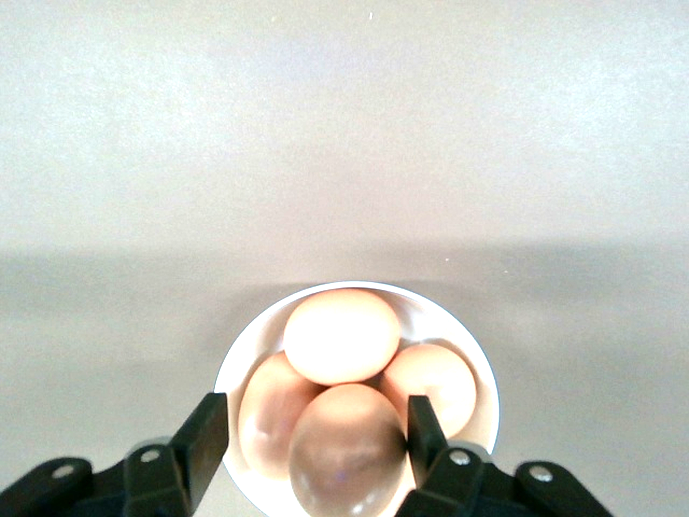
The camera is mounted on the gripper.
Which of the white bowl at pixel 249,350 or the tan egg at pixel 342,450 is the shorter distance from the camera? Out of the white bowl at pixel 249,350 and the tan egg at pixel 342,450, closest to the camera is the tan egg.
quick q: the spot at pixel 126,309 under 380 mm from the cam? yes
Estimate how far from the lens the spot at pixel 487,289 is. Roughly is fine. The spot at pixel 487,289 is at a depth of 209 mm.
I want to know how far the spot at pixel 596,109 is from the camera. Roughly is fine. Measured from the camera, the spot at pixel 596,109 is 194 mm away.
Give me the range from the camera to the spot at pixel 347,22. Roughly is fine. The camera is separated from the spot at pixel 347,22 by 188 mm.
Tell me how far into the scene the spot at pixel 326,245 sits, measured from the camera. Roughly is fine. From where the picture was taken, the spot at pixel 326,245 is about 206 mm away.
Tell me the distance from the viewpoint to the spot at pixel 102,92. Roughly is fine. In camera coordinates, the spot at pixel 102,92 has a depth of 194 mm.
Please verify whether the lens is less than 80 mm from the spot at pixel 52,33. no
